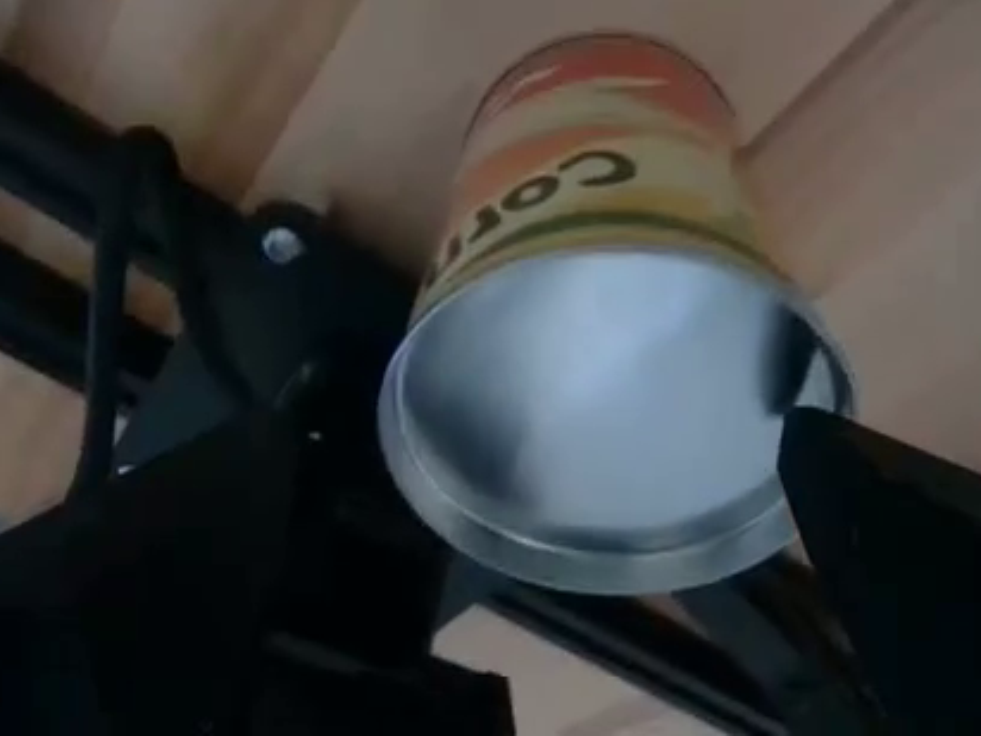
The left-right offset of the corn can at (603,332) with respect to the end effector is 0.6 cm right.
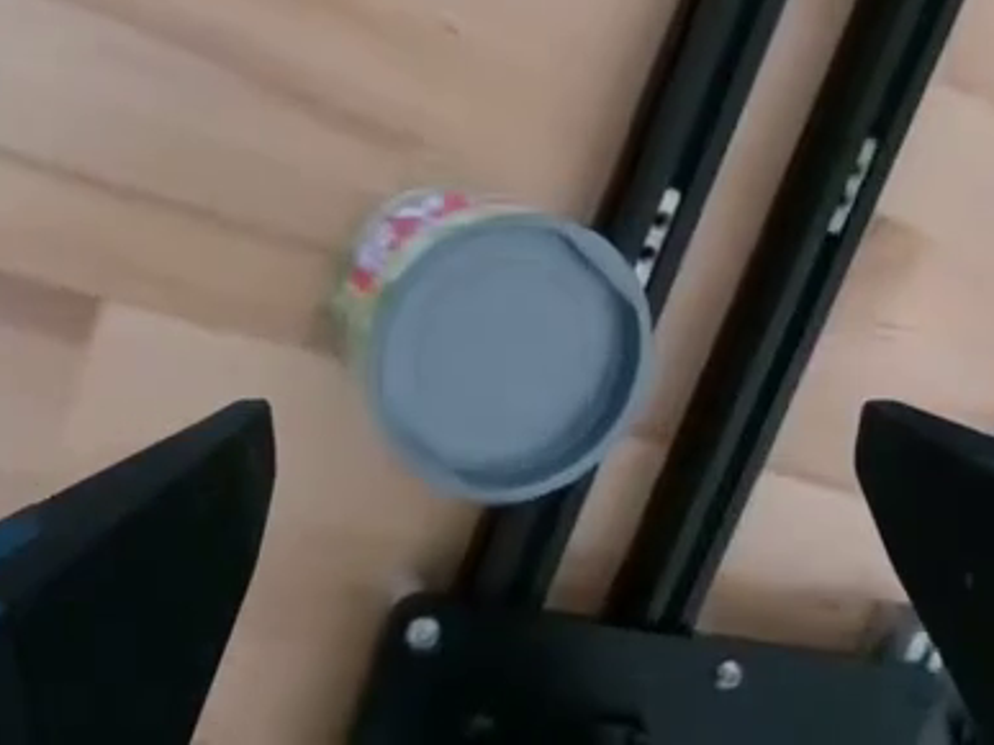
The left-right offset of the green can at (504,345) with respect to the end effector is 1.0 cm left.
